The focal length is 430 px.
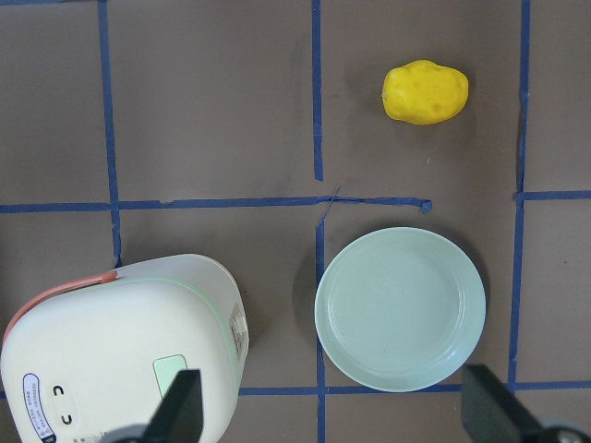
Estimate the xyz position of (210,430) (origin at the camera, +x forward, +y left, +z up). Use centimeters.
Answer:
(34.6, 7.4, -17.3)

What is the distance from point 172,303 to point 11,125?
1.102 feet

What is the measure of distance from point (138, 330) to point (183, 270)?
7.7cm

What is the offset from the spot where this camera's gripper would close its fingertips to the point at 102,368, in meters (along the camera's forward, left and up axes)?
(0.175, 0.167, -0.058)

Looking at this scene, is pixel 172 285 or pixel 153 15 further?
pixel 153 15

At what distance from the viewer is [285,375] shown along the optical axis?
531mm

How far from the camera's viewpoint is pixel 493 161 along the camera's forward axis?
496 mm

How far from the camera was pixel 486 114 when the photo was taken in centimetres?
48.9

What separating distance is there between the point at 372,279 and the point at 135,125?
0.331 meters

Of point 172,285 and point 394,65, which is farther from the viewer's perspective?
point 394,65

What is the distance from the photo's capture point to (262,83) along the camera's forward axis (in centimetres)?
48.8

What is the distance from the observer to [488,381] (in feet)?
0.432

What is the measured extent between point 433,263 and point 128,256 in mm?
364

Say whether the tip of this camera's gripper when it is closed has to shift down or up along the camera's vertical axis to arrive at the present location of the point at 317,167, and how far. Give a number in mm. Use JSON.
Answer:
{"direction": "up", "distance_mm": 120}

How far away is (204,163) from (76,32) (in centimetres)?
20.6

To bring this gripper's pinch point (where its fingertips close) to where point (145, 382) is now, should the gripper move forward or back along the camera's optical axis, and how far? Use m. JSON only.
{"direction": "forward", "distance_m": 0.177}

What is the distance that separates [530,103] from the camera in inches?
19.18

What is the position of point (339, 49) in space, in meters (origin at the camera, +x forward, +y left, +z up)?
(0.483, -0.043, 0.192)

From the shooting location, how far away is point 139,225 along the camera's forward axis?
0.511 meters

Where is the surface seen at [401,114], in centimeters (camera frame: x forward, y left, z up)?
(45.5, -10.7, 11.1)

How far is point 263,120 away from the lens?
19.42 inches

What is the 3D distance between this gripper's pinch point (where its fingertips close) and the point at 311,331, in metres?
0.373

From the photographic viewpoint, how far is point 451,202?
50.2 cm

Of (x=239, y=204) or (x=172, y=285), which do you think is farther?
(x=239, y=204)

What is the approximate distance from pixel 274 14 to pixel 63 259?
0.384m
